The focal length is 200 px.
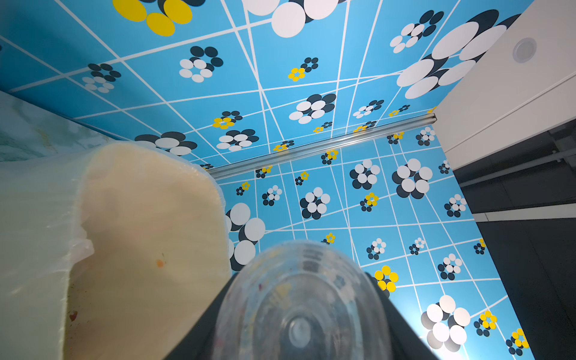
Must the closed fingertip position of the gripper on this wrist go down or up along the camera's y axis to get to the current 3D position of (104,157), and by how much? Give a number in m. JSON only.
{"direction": "up", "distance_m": 0.058}

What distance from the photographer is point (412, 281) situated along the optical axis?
641 millimetres

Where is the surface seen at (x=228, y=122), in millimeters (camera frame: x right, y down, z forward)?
(-185, -117, 536)

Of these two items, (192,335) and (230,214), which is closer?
(192,335)

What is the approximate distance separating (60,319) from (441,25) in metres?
0.607

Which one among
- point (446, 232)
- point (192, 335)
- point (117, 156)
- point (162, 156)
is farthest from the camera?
point (446, 232)

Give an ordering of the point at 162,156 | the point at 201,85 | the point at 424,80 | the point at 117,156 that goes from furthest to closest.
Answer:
1. the point at 424,80
2. the point at 201,85
3. the point at 162,156
4. the point at 117,156

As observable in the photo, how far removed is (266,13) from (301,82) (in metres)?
0.168

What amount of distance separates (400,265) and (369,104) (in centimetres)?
49.3

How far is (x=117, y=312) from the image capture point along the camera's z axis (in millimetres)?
281

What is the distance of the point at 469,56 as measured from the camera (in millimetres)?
513

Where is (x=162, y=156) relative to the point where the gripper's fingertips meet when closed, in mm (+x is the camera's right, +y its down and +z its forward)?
(-138, -63, 110)

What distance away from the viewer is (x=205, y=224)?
0.310m

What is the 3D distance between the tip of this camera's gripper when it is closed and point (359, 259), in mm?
665

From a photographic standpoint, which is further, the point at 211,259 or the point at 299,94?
the point at 299,94

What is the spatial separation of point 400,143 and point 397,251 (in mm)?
362

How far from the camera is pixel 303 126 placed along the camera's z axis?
641 mm

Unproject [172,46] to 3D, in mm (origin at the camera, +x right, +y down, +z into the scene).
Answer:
(-198, -182, 319)

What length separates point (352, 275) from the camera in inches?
2.95

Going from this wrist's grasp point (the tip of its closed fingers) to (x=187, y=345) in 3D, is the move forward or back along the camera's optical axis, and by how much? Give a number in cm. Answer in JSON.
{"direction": "back", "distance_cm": 3.8}

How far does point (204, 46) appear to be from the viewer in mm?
329

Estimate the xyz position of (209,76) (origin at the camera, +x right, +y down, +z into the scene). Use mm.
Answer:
(-169, -167, 386)

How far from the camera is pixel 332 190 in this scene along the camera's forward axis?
0.749 metres

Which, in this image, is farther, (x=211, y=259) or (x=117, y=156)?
(x=211, y=259)

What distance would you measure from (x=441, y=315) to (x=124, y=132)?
3.233 feet

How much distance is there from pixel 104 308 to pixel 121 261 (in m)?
0.059

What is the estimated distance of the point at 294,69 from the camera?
415mm
